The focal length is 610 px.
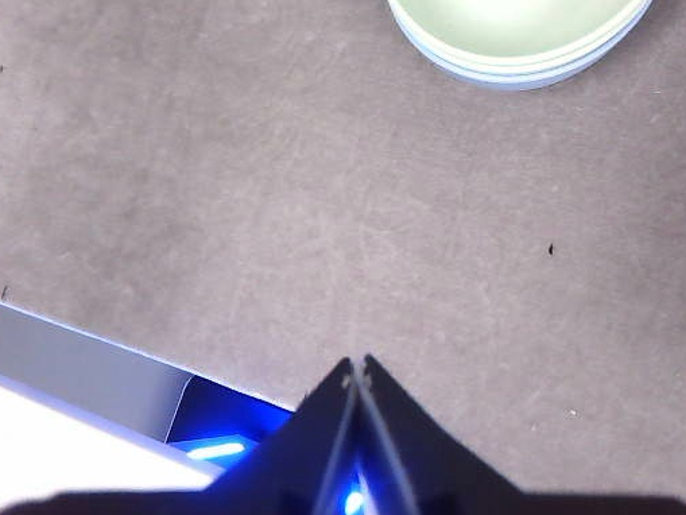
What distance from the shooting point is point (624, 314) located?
31.6cm

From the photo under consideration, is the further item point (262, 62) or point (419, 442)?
point (262, 62)

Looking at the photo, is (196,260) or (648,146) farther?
(196,260)

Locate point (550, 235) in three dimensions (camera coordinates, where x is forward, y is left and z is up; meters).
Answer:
(0.331, -0.114, 0.012)

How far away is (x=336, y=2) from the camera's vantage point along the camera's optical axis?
1.244 ft

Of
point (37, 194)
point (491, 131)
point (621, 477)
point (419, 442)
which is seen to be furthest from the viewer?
point (37, 194)

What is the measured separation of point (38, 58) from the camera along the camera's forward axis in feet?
1.404

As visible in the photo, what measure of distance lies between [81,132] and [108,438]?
0.200m

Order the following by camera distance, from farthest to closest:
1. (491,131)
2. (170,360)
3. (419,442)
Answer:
(170,360)
(491,131)
(419,442)

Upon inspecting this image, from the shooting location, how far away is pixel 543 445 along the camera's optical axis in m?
0.319

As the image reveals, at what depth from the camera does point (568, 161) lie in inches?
13.11

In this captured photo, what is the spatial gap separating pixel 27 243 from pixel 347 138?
0.225 meters

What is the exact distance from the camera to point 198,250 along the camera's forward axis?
14.99 inches

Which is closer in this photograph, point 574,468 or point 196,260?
point 574,468

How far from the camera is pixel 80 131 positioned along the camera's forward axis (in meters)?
0.412

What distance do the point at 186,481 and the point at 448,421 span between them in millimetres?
159

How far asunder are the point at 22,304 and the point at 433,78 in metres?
0.300

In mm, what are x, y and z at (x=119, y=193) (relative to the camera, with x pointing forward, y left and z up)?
(399, 145, 42)

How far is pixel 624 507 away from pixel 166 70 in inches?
15.77

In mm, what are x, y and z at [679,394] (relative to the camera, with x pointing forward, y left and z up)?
(306, -171, -69)

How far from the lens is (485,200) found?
1.121 feet

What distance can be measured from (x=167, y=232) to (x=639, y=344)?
281 mm

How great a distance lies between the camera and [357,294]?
353 mm
